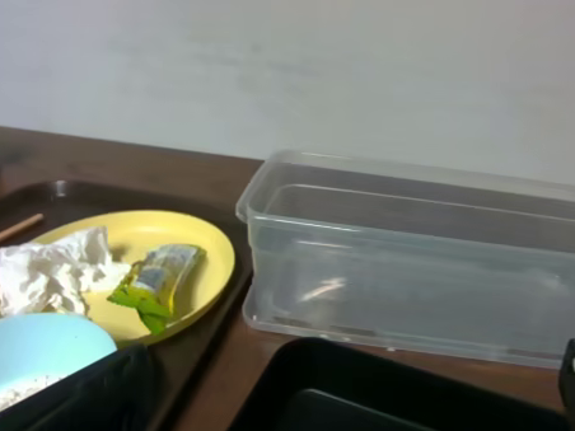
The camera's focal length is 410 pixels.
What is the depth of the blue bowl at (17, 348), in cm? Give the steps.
Actual size ≈ 4.0 cm
Opposite edges: (9, 318), (29, 377)
Size in the image = √((29 - 9)² + (377 - 318)²) = 62 px
Distance from the camera = focal length × actual size / size in the image = 410 × 4.0 / 62 = 26.5 cm
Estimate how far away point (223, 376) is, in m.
0.287
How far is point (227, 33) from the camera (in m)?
0.537
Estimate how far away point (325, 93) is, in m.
0.559
